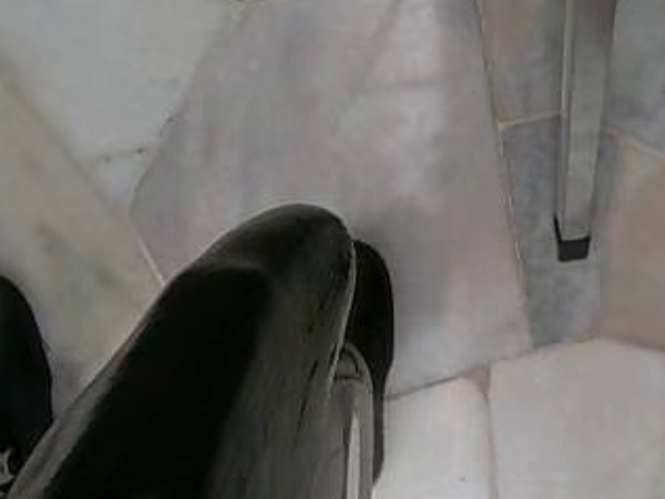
Estimate depth: the spot at column 304, row 171. Round it. Reply in plain English. The depth is 64 cm.
What distance separates the marble floor at pixel column 405, row 123 from the camera? Round it. Reply in plain English. 62 cm from the camera.
Compare the depth of the spot at column 602, row 302 and the spot at column 156, row 321. Which is farther? Reply in plain English. Farther: the spot at column 602, row 302
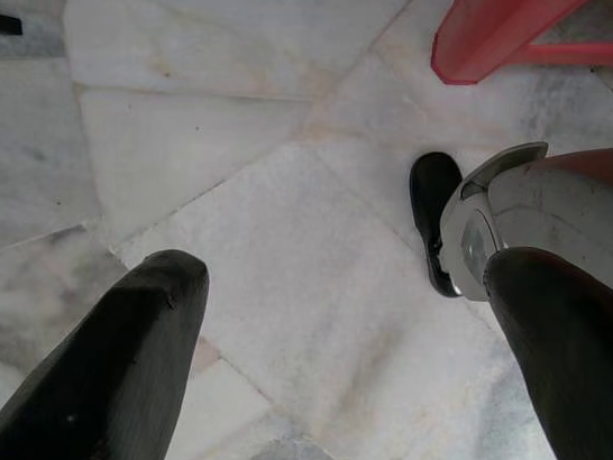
Estimate depth: the spot at column 119, row 358. Round it. Reply in plain English. The depth is 6 cm.
What distance separates the red stool at pixel column 523, row 23 from the camera? Round it. Reply in plain English. 35 cm from the camera.
Compare the depth of the spot at column 27, row 215 and the spot at column 567, row 341. Which is farther? Reply in plain English. Farther: the spot at column 27, row 215
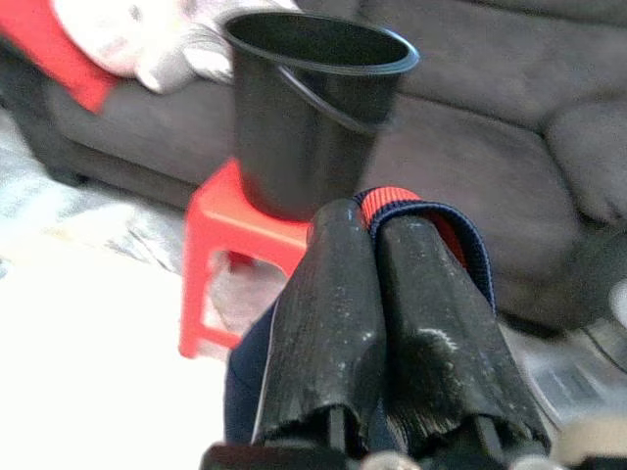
Estimate depth: the spot at column 231, row 266. Round it. Reply in plain English. The depth is 113 cm.
What distance separates the spot at column 230, row 54 from the camera? Round it. Reply in plain English. 54 cm from the camera.
Compare the depth of the spot at column 503, row 426 and the spot at column 105, row 127. Which is farther? Reply in plain English. Farther: the spot at column 105, row 127
